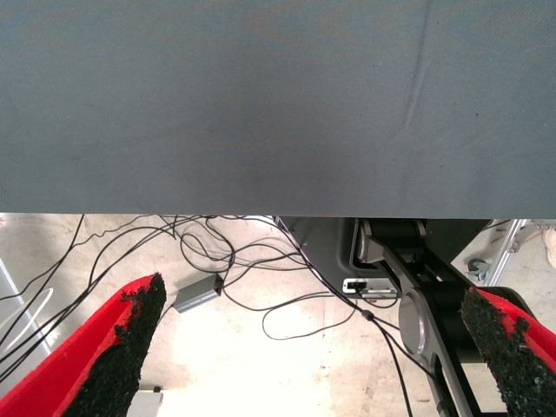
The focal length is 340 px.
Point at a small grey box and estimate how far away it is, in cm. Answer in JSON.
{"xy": [207, 288], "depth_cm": 144.8}
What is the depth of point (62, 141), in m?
0.224
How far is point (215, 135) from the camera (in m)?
0.223
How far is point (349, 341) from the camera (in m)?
1.710
